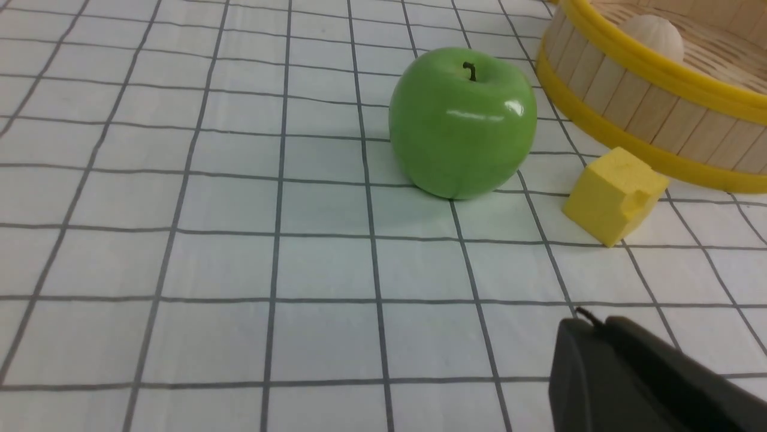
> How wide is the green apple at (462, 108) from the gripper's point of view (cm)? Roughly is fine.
Approx. 8 cm
